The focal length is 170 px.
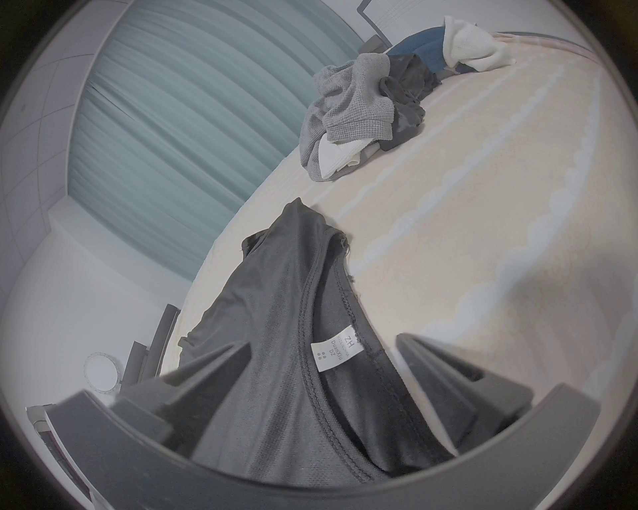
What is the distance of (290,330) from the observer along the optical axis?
142 millimetres

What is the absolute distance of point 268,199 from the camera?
1.744 feet

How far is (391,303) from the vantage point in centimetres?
10.1

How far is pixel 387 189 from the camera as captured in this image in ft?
0.520

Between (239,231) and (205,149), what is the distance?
3.722ft

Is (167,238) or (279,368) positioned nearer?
(279,368)

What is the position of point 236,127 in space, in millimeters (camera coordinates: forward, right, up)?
(1078, -643, 997)

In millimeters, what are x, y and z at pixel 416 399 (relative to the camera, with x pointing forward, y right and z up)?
(60, 47, -69)

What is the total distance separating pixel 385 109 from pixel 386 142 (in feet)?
0.139

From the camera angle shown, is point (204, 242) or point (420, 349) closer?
point (420, 349)

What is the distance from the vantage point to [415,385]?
2.59 inches

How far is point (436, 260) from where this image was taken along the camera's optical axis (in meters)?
0.093

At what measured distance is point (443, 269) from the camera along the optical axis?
3.43 inches

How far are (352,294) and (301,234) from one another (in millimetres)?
94

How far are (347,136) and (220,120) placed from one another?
1456 millimetres

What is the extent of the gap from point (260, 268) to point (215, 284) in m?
0.323

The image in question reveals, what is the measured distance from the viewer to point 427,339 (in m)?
0.075

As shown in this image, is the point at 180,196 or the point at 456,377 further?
the point at 180,196

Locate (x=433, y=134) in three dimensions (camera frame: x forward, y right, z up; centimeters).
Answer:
(14.9, 13.1, 13.7)

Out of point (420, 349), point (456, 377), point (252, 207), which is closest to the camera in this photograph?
point (456, 377)

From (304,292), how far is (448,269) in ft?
0.356

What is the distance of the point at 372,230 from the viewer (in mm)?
145

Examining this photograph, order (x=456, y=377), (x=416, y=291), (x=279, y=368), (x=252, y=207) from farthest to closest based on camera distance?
(x=252, y=207), (x=279, y=368), (x=416, y=291), (x=456, y=377)
